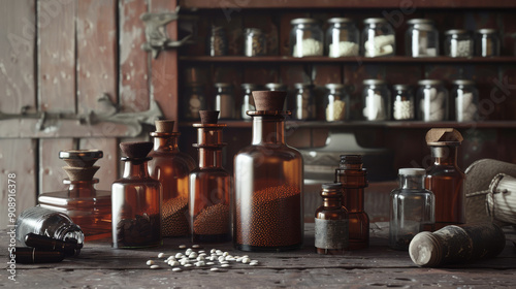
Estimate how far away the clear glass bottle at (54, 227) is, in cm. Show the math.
Endpoints: (15, 232), (83, 233)
True size ≈ 11.8 cm
Size in the image = √((83 − 15)² + (233 − 232)²) = 68 px
Focal length ≈ 550 px
Distance from the camera = focal length × true size / size in the image = 550 × 11.8 / 68 = 95.4 cm
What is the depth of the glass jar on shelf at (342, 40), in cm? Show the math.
Endpoints: (342, 17), (342, 56)
True size ≈ 17.8 cm
Size in the image = 56 − 17 = 39 px
Distance from the camera = focal length × true size / size in the image = 550 × 17.8 / 39 = 251.0 cm
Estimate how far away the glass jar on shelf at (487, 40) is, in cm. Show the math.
Endpoints: (487, 28), (487, 56)
True size ≈ 13.1 cm
Size in the image = 56 − 28 = 28 px
Distance from the camera = focal length × true size / size in the image = 550 × 13.1 / 28 = 257.3 cm
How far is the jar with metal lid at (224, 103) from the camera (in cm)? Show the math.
Endpoints: (224, 82), (224, 119)
True size ≈ 16.5 cm
Size in the image = 119 − 82 = 37 px
Distance from the camera = focal length × true size / size in the image = 550 × 16.5 / 37 = 245.3 cm
